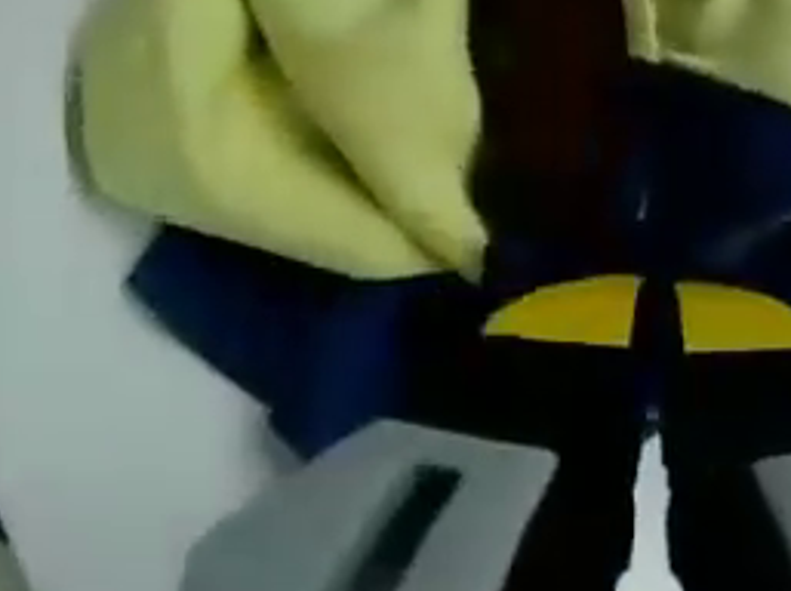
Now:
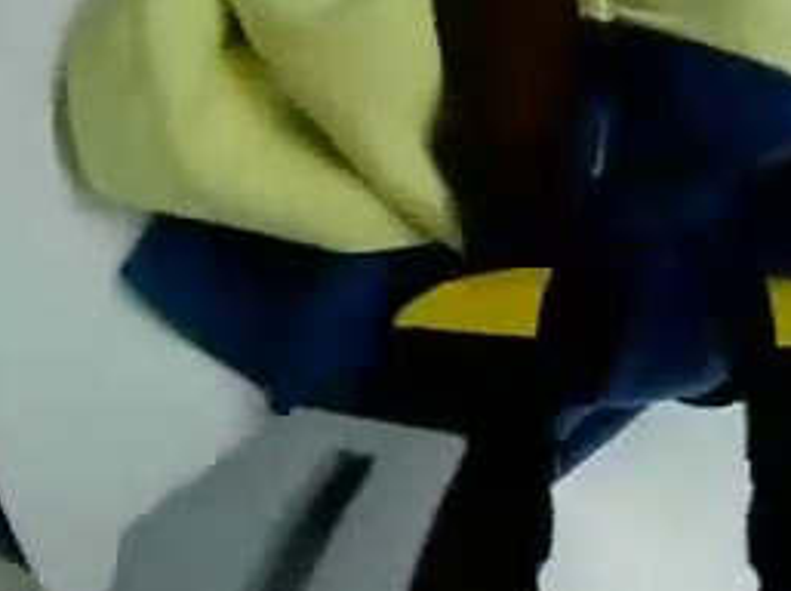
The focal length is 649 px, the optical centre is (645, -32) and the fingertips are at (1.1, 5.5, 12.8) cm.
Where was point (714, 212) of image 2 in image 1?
[751, 258]
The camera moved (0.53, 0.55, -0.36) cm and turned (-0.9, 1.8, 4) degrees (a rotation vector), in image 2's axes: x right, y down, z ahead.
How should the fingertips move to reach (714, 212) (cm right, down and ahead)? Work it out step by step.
In image 1: (751, 258)
Lens distortion: too large to triangulate
Depth ~ 11.2 cm
Right of the camera ~ 1.3 cm
Down from the camera ~ 4.5 cm
Offset = (right, down, depth) - fingertips = (1.3, 4.5, 11.2) - (1.1, 5.5, 12.8) = (0.2, -1.0, -1.6) cm
Between the fingers? maybe
